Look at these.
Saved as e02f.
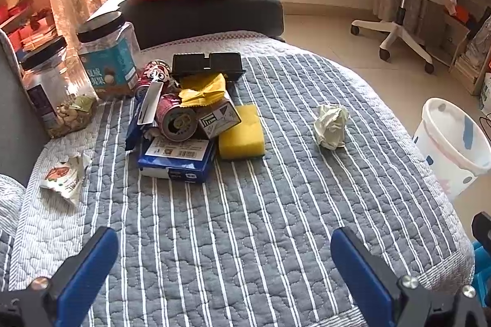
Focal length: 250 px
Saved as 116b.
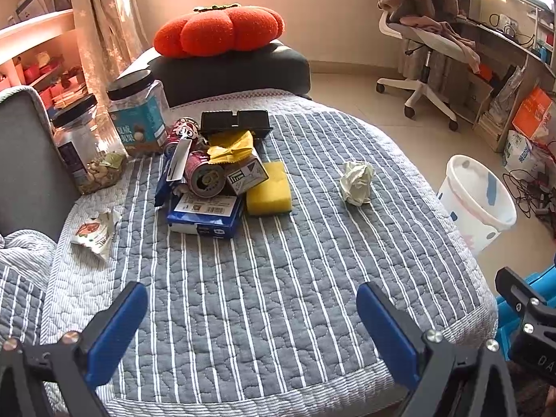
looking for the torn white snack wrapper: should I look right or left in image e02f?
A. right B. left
B
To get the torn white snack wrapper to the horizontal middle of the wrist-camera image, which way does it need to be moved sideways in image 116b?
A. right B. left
A
